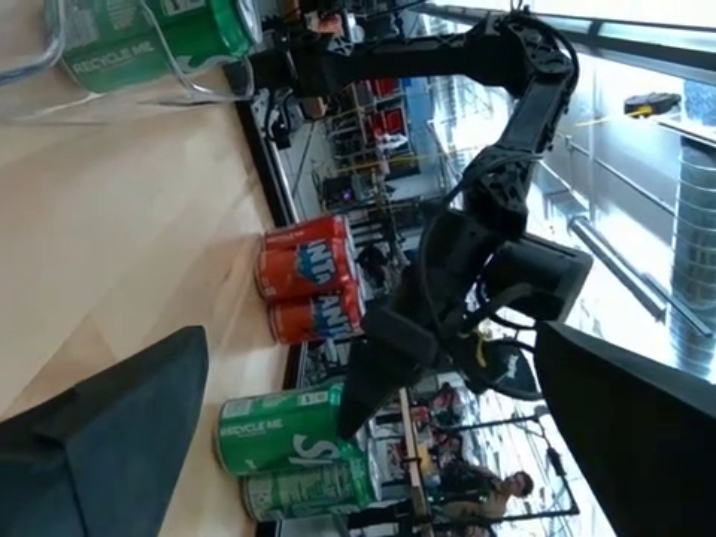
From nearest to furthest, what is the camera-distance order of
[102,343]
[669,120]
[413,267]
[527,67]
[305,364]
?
[102,343], [413,267], [527,67], [305,364], [669,120]

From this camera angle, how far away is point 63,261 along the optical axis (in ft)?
0.886

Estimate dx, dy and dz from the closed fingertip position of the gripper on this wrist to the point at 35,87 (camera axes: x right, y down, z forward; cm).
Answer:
(-19.3, -12.7, 16.3)

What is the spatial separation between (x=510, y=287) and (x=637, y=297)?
162.02 inches

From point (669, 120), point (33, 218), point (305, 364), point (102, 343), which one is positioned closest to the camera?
point (33, 218)

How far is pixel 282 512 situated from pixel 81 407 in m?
0.429

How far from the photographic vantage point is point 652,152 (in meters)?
3.852

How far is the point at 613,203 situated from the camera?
4.371 m

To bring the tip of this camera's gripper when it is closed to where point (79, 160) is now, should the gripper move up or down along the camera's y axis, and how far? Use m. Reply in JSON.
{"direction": "up", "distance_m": 0.090}

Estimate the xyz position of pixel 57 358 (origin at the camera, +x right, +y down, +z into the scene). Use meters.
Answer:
(-0.166, 0.050, 0.253)

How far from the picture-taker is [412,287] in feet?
1.361

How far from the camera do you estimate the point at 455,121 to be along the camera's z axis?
4.719 m

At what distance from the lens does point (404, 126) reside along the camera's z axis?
4575mm

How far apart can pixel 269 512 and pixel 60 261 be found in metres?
0.302

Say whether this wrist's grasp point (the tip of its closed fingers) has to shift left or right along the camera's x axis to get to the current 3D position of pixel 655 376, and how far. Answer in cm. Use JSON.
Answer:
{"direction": "right", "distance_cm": 4.6}

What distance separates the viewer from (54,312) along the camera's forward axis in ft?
0.842

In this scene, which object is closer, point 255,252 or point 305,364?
point 255,252

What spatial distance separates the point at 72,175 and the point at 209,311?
0.201 metres

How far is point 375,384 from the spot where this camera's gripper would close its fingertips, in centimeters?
26.9

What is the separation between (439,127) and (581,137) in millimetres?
1337

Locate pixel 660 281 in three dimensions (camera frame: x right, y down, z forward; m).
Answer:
(2.308, 0.098, 3.913)

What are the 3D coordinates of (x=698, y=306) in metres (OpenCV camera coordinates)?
(2.154, 0.242, 3.251)

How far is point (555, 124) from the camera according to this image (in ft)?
1.690

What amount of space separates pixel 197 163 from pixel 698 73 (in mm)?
3364

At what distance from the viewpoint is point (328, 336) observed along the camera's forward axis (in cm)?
69.5

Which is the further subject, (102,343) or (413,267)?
(413,267)

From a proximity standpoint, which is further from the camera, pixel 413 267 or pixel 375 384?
pixel 413 267
